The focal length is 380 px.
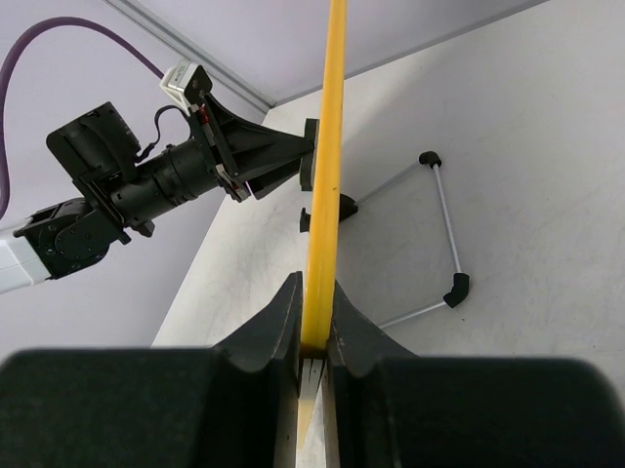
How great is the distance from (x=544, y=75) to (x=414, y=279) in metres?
0.19

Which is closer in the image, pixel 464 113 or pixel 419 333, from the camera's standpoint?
pixel 419 333

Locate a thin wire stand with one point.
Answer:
(448, 220)

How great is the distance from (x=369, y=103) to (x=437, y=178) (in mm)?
208

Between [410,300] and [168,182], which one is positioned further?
[168,182]

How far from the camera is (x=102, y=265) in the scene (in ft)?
2.47

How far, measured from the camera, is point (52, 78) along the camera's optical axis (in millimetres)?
675

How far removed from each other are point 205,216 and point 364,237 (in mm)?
544

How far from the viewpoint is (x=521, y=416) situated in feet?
0.10

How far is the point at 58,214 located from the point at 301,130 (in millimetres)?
396

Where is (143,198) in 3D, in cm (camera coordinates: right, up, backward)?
(-17.2, 4.1, -38.2)

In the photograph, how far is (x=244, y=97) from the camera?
84.3cm

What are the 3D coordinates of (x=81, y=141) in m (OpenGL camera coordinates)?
(-0.214, 0.090, -0.347)

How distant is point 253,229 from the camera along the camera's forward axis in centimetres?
62.3

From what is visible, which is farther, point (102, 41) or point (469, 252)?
point (102, 41)

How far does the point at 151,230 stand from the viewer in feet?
1.37

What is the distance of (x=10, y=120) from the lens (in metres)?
0.65

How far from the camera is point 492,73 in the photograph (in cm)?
34.7
